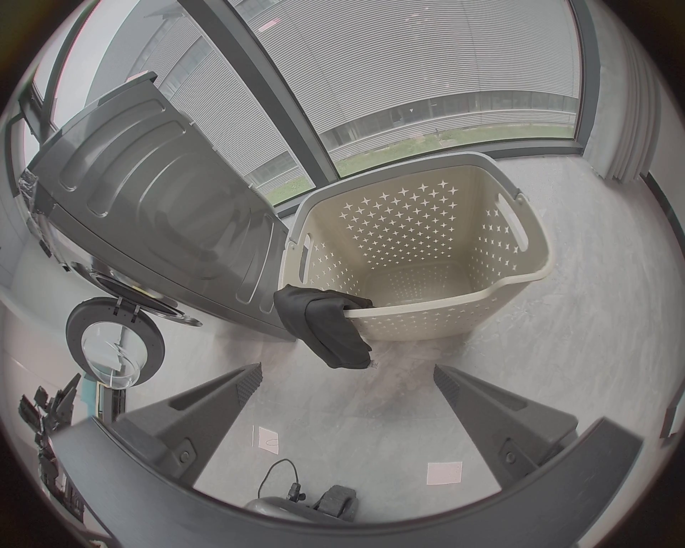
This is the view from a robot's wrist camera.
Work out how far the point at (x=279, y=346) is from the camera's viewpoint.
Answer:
Estimated at 64 cm.
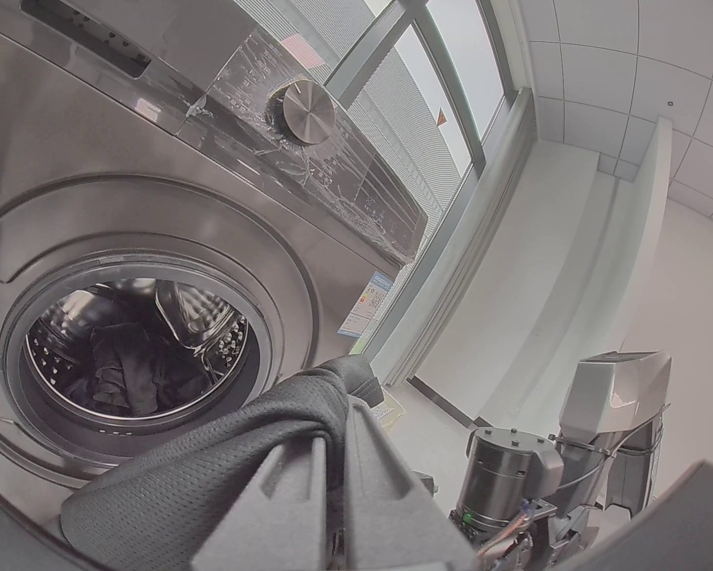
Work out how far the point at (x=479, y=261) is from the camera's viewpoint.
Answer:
Estimated at 237 cm.
